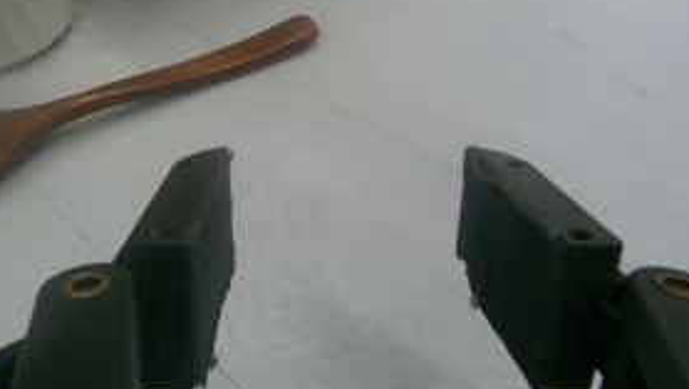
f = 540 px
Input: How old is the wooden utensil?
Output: Can't tell from the photo
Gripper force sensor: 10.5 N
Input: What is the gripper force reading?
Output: The gripper force sensor reads 10.5 N.
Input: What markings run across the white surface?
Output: Thin, faint straight lines
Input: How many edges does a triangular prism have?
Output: A triangular prism has nine edges.
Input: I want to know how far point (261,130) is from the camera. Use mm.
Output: 191 mm.
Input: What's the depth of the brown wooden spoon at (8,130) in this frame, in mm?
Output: 179 mm.
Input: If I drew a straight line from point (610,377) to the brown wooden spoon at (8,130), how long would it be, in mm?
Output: 191 mm.
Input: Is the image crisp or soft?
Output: Soft and slightly grainy
